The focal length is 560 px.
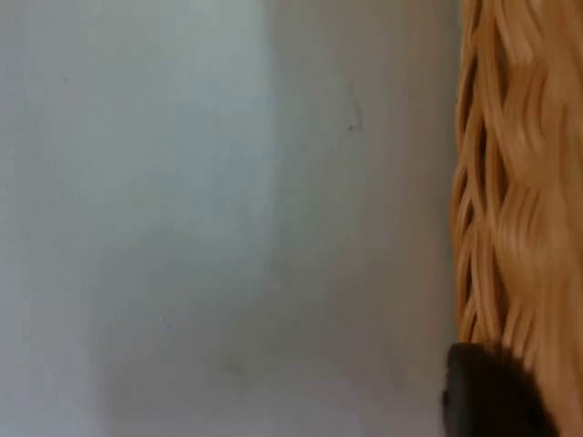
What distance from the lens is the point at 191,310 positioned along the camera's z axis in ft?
0.414

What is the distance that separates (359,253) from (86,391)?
7.0 cm

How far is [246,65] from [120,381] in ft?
0.253

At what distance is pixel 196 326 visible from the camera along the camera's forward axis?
0.127 m

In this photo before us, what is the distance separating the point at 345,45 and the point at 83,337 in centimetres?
9.3

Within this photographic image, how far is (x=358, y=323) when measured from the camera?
14.1 centimetres

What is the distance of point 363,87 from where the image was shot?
0.470ft

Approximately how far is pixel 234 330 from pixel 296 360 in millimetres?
17

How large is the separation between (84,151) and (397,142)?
0.250 feet

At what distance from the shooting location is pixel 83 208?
0.119 metres

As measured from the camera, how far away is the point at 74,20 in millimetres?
120

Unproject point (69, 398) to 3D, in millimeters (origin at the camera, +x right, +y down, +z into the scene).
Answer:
(-47, 35, 117)

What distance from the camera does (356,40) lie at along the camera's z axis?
0.144 meters

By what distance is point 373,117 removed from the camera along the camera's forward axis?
0.470ft

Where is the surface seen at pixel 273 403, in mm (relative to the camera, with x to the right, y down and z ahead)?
(-5, 41, 132)

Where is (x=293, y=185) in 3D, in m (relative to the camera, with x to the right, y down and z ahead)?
(0.000, -0.011, 0.135)

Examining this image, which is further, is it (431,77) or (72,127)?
(431,77)

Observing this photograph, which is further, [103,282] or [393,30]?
[393,30]

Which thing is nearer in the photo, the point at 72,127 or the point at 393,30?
the point at 72,127

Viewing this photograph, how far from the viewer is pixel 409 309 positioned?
0.145 m

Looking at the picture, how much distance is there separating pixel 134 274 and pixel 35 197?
0.083ft
